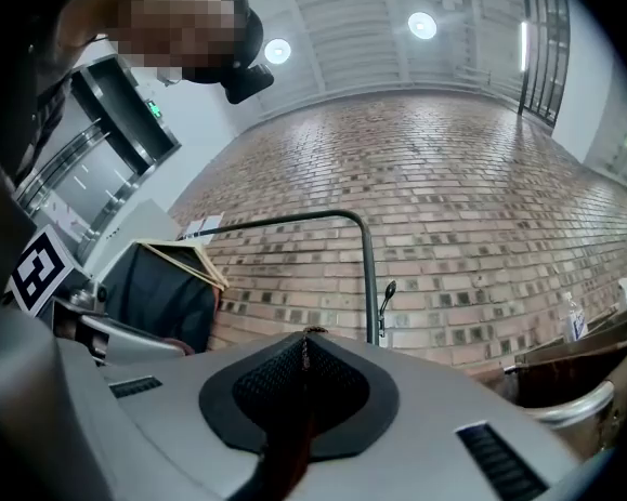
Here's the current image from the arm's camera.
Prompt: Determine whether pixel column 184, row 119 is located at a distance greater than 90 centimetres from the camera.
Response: yes

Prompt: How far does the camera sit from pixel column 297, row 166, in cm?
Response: 120.2 centimetres

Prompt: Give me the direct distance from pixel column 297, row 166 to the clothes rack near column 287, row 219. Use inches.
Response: 33.1 inches

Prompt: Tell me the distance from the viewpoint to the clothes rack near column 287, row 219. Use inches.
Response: 22.6 inches

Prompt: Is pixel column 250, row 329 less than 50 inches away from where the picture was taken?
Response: yes

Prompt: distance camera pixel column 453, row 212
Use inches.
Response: 24.0 inches

